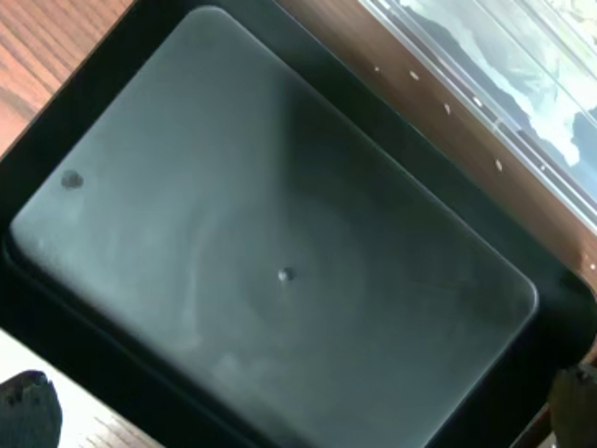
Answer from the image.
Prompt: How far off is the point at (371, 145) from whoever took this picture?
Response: Looks like 27.9 centimetres.

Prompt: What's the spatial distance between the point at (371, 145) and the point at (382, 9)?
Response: 7.0 centimetres or so.

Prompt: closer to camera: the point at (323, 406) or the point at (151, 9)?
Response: The point at (151, 9), I think.

